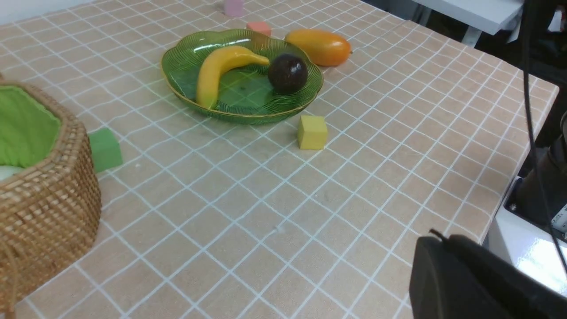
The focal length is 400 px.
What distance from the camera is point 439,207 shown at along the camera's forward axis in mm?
538

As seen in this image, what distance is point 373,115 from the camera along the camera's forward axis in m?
0.674

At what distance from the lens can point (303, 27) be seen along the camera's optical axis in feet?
2.859

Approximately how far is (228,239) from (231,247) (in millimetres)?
11

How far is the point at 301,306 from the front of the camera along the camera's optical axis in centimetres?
40.6

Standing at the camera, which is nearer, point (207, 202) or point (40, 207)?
point (40, 207)

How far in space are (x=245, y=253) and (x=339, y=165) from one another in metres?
0.202

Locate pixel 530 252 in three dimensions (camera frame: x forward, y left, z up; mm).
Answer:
(533, -323, -117)

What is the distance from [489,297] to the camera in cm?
8.2

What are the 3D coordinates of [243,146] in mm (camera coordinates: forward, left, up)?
(564, 60, 25)

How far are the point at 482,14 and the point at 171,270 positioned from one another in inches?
45.77

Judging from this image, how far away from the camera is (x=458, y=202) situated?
1.807 ft

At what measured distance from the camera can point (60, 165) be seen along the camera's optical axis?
1.095 feet

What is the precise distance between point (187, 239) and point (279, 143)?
207 millimetres

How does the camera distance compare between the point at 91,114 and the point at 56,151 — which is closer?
the point at 56,151

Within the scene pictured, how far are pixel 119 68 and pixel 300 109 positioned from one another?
305mm

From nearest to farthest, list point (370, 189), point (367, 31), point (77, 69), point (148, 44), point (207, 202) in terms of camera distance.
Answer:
1. point (207, 202)
2. point (370, 189)
3. point (77, 69)
4. point (148, 44)
5. point (367, 31)

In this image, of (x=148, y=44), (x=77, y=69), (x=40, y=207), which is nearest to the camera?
(x=40, y=207)

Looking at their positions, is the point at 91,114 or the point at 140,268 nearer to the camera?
the point at 140,268

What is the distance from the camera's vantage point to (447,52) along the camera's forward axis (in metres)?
0.891

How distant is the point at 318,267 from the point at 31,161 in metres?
0.332

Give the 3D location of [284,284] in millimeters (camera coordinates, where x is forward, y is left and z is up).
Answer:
(419, 2, -126)

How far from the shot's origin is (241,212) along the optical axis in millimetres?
478
